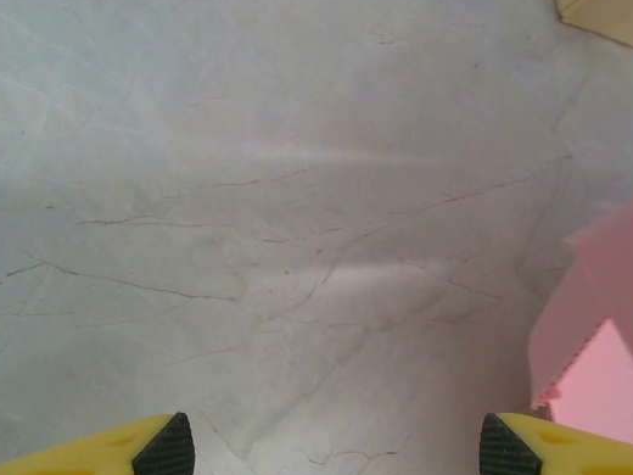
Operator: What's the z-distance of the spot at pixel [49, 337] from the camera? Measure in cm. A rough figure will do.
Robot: 14
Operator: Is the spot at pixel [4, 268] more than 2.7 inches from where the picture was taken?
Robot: yep
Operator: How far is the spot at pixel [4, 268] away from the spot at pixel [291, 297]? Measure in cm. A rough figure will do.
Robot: 9
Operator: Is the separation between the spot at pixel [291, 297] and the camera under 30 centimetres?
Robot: yep
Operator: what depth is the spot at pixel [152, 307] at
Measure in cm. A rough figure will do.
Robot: 15
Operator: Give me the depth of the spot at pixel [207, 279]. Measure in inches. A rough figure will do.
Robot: 6
